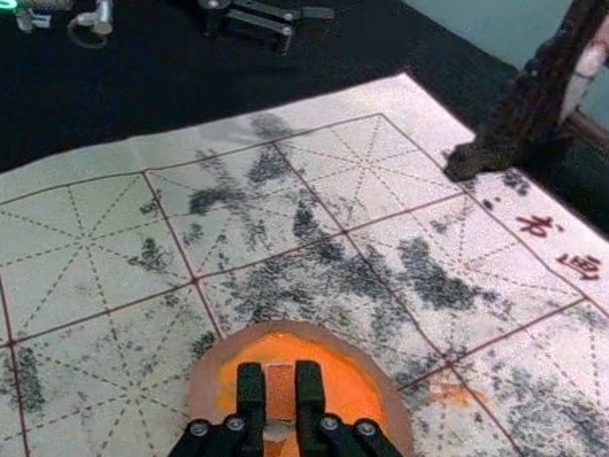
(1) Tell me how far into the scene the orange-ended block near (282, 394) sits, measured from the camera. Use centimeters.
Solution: approx. 16.3 centimeters
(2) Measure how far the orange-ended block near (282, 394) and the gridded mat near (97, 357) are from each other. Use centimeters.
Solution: approx. 13.2 centimeters
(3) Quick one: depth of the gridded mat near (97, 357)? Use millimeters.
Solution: approx. 254 millimeters
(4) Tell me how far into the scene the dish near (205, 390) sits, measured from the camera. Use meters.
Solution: approx. 0.237 meters
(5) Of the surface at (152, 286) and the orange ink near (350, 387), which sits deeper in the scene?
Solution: the surface at (152, 286)
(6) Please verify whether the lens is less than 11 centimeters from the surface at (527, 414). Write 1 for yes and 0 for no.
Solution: 0
